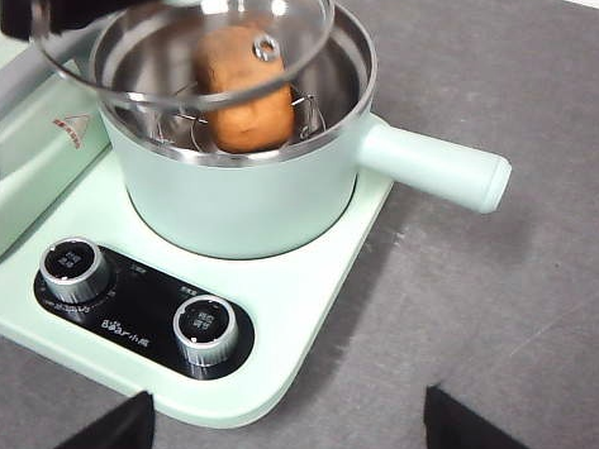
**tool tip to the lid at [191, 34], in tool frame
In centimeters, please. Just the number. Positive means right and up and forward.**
[-6.0, 8.0, 27.6]

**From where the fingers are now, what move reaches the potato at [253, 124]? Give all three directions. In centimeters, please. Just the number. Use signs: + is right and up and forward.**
[-2.0, 3.4, 21.9]

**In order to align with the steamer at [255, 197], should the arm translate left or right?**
left

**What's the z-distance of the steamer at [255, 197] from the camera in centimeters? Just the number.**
30.0

